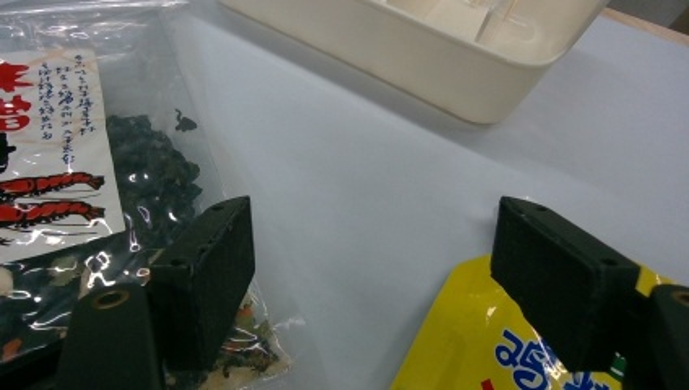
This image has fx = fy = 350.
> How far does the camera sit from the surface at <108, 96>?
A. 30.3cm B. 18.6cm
B
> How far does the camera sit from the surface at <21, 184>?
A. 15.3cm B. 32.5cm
A
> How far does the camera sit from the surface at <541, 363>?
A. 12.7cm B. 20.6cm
A
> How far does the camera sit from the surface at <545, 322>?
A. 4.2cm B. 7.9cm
B
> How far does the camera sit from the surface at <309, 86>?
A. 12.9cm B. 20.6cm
B
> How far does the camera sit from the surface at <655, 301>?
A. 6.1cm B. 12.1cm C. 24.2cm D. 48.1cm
A
